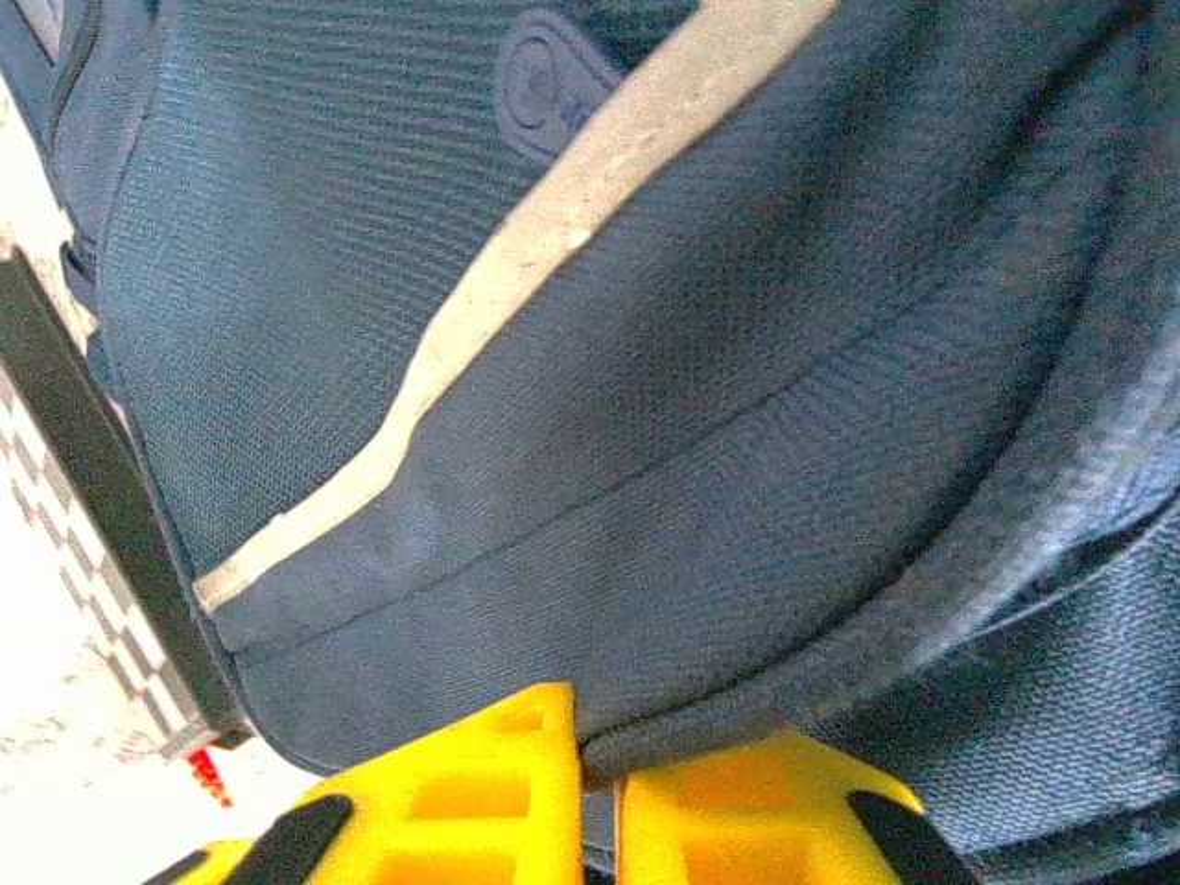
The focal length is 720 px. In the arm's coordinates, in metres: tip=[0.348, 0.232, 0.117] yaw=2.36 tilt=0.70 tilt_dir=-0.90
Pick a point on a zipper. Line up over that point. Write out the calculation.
Zipper: pixel (87, 32)
Where the gripper would land: (660, 663)
Error right in the image ≈ -0.179 m
Error up in the image ≈ 0.102 m
Image right, in the arm's axes = (cos(yaw), sin(yaw)) = (cos(2.36), sin(2.36)) = (-0.710, 0.704)
Image up, in the arm's axes = (-sin(yaw), cos(yaw)) = (-0.704, -0.710)
Move = error right · image right + error up · image up = -0.179 · (-0.710, 0.704) + 0.102 · (-0.704, -0.710) = (0.055, -0.198) m
Target = tip + move = (0.348, 0.232) + (0.055, -0.198) = (0.403, 0.034) m
Length of the move = √(0.055² + (-0.198)²) = 0.205 m
Lined up already (within 0.02 m)? 0.205 ≥ 0.02, so no
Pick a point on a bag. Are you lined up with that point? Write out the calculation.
Bag: pixel (703, 364)
Where the gripper would land: (660, 663)
Error right in the image ≈ 0.004 m
Error up in the image ≈ 0.043 m
Image right, in the arm's axes = (cos(yaw), sin(yaw)) = (cos(2.36), sin(2.36)) = (-0.710, 0.704)
Image up, in the arm's axes = (-sin(yaw), cos(yaw)) = (-0.704, -0.710)
Move = error right · image right + error up · image up = 0.004 · (-0.710, 0.704) + 0.043 · (-0.704, -0.710) = (-0.033, -0.028) m
Target = tip + move = (0.348, 0.232) + (-0.033, -0.028) = (0.315, 0.204) m
Length of the move = √((-0.033)² + (-0.028)²) = 0.043 m
Lined up (within 0.02 m)? 0.043 ≥ 0.02, so no
